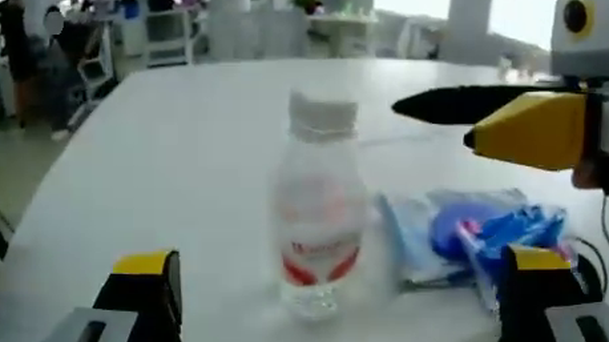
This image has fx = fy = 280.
<question>Can the hand, opened 70 millimetres, get around the bottle? Yes or no?</question>
<answer>yes</answer>
